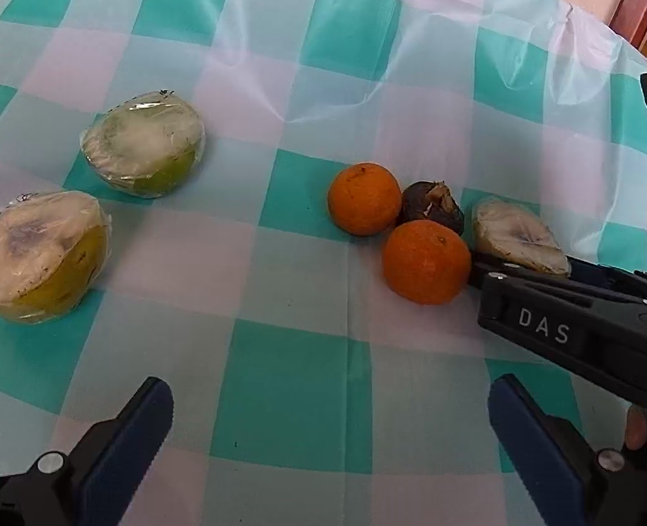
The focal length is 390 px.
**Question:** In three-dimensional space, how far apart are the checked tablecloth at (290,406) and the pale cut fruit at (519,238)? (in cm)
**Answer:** 14.3

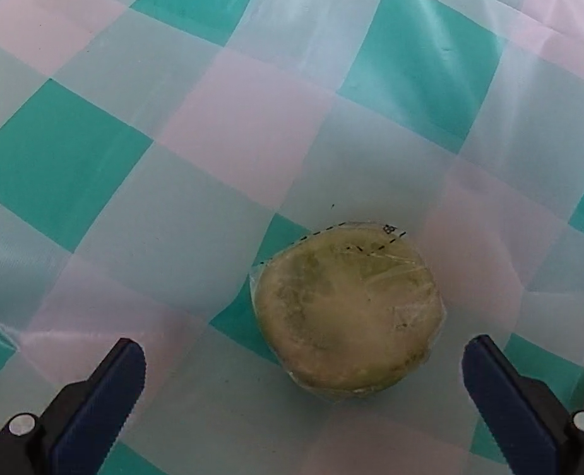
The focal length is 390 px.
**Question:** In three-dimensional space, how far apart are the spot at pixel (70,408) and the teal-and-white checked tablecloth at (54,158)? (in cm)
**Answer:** 9.3

